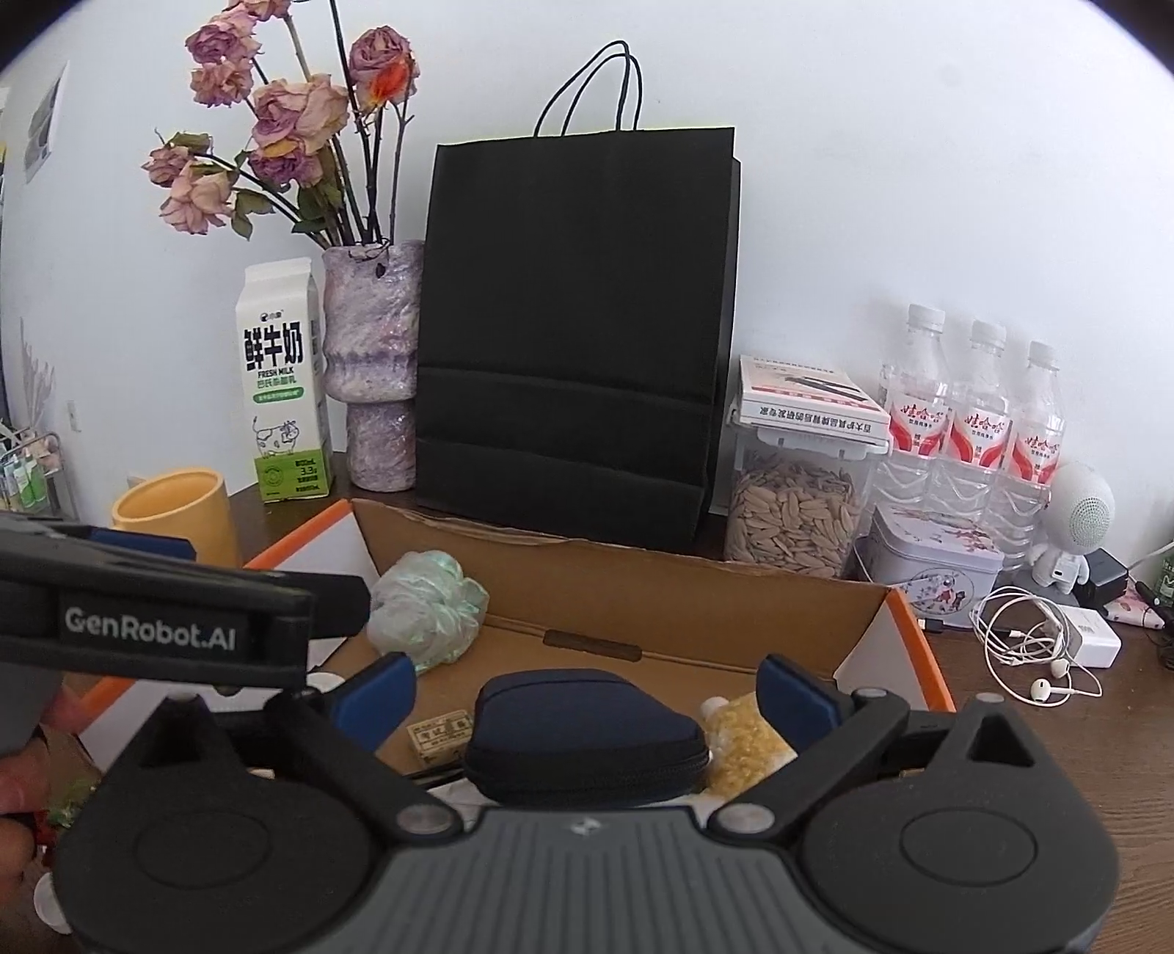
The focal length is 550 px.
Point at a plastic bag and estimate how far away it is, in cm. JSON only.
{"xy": [425, 607], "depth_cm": 27.6}
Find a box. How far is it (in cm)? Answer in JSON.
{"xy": [279, 329], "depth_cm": 41.3}
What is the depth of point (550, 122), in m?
0.410
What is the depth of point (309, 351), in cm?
43.2
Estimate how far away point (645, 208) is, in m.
0.333
